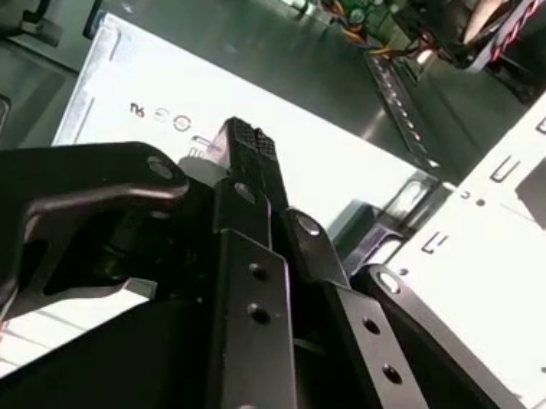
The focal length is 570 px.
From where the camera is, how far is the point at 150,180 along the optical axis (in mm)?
108

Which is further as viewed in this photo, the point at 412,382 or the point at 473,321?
the point at 473,321

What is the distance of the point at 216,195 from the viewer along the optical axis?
0.119 m

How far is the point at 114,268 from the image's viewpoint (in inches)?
4.32

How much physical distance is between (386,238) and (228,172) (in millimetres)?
110

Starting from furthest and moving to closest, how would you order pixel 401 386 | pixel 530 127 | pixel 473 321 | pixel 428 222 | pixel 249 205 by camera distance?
pixel 473 321
pixel 428 222
pixel 530 127
pixel 249 205
pixel 401 386

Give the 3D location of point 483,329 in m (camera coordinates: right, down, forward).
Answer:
(0.175, 0.104, 0.503)

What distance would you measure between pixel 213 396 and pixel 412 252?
175mm

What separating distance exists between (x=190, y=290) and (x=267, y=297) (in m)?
0.016

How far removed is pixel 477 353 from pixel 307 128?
381 mm

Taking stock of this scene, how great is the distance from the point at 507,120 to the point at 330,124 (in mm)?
63

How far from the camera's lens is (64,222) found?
92 millimetres

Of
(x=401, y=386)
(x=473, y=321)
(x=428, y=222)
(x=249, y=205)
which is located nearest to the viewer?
(x=401, y=386)

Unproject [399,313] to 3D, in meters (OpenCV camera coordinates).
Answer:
(0.024, 0.021, 0.113)

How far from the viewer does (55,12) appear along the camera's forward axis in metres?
0.328

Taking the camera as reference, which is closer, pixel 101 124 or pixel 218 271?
pixel 218 271

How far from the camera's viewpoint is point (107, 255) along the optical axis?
0.108 metres

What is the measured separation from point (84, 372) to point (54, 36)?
1.032 feet

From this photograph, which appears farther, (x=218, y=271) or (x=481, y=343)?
(x=481, y=343)

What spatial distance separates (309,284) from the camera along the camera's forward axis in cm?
10.7

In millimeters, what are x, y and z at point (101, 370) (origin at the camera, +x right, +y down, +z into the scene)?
(-22, 21, 71)

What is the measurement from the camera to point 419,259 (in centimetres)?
23.2

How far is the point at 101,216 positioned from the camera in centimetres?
10.2
